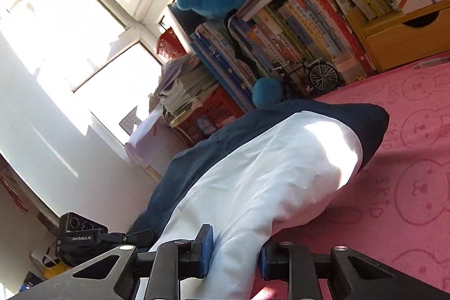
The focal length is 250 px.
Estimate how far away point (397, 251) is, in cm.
17.0
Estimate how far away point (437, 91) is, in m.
0.245
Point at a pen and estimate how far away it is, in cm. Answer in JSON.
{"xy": [425, 65], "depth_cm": 29.2}
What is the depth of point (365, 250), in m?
0.195
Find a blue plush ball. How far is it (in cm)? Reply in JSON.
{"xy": [267, 89], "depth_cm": 54.1}
